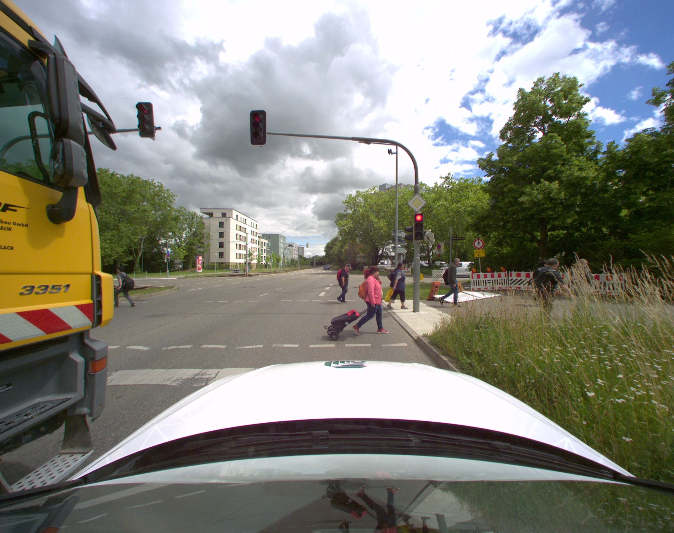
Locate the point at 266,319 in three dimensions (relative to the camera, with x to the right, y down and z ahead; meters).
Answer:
(-2.19, 1.56, 7.35)

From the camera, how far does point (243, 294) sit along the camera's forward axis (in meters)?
13.9

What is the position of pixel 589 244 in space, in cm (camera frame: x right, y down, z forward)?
(1349, -111, 1372)

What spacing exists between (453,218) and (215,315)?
35.3 metres

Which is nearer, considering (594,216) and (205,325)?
(205,325)

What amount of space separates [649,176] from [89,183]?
60.7 feet

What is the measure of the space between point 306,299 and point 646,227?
1554 cm

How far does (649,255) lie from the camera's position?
1056cm

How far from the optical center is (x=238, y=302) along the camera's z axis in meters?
10.7

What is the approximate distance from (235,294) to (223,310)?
16.8ft

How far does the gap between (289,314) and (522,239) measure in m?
16.2

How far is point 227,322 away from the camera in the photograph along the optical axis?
23.4 ft

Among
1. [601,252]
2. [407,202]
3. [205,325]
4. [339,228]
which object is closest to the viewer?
[205,325]

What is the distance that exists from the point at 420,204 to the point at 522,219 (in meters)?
9.85

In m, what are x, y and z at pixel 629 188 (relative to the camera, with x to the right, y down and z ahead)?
(12.51, -3.29, 10.97)

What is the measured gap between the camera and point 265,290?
15845mm

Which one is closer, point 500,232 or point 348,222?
point 500,232

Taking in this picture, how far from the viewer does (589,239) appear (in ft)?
51.6

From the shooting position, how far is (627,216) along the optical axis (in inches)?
465

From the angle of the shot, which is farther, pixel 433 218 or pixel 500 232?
pixel 433 218

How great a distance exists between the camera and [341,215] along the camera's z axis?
43685 mm

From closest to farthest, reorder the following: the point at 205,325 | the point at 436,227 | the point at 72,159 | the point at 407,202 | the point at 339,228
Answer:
the point at 72,159
the point at 205,325
the point at 407,202
the point at 436,227
the point at 339,228

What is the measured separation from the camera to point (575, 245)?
1557cm
